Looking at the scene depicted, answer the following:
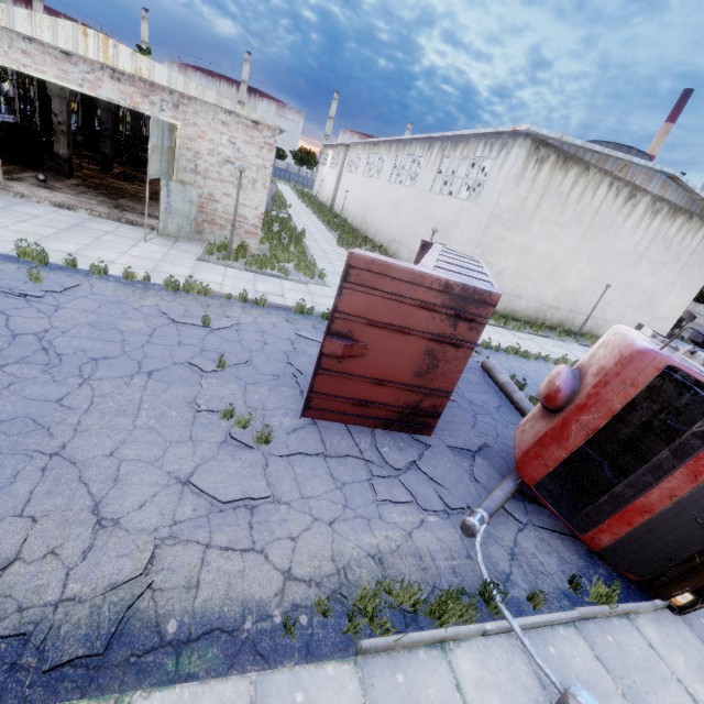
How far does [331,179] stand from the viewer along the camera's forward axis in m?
48.7

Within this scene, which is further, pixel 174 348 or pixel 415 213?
pixel 415 213

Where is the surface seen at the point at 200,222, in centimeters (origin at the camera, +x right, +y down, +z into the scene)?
(-631, -539, 1469)

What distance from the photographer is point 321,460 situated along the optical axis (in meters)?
5.68

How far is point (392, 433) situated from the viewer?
22.5 ft

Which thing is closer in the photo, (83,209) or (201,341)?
(201,341)

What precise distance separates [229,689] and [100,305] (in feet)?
25.4

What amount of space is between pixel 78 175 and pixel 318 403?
21245 mm

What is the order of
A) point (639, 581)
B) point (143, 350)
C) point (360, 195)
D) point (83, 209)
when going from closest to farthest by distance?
point (639, 581)
point (143, 350)
point (83, 209)
point (360, 195)

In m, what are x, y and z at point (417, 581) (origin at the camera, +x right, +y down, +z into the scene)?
(0.72, 2.52, 3.87)

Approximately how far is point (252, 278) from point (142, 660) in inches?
437

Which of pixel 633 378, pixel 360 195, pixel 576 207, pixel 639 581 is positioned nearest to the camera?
pixel 633 378

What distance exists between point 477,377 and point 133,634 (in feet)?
31.9

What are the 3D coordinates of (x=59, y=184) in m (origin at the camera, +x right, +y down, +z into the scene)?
(-13.16, -7.56, 15.86)

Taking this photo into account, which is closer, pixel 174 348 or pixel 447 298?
pixel 447 298

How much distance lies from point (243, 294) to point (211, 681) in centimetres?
883

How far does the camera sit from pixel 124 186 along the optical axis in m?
19.8

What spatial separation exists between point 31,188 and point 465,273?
56.5 ft

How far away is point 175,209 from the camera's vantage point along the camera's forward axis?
43.1 feet

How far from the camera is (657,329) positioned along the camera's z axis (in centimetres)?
2267

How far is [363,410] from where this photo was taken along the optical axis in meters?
6.55

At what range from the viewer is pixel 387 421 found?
22.0 ft

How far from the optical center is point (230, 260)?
45.2ft
